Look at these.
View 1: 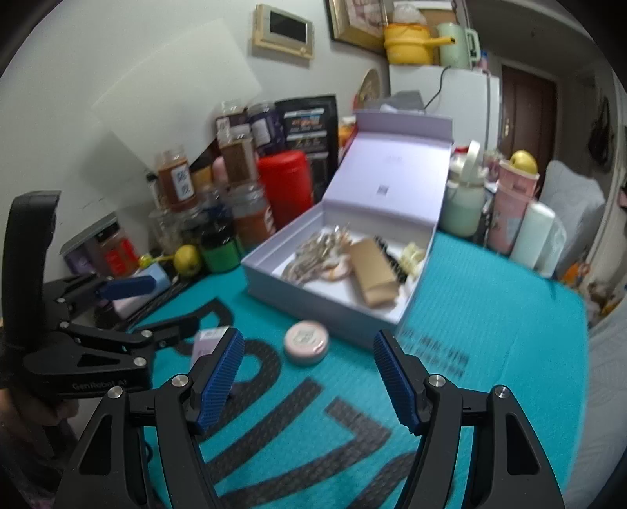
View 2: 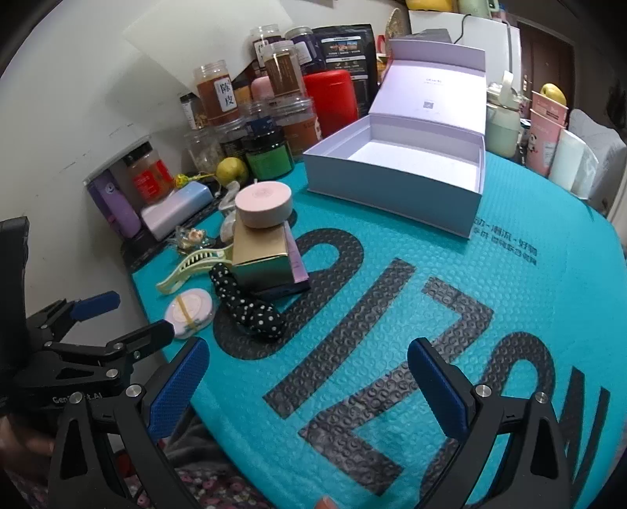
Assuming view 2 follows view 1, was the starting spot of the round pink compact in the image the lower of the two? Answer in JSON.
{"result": "yes"}
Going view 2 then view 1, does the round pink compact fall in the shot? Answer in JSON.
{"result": "yes"}
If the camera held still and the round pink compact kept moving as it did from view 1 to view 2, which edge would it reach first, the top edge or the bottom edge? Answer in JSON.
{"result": "the top edge"}
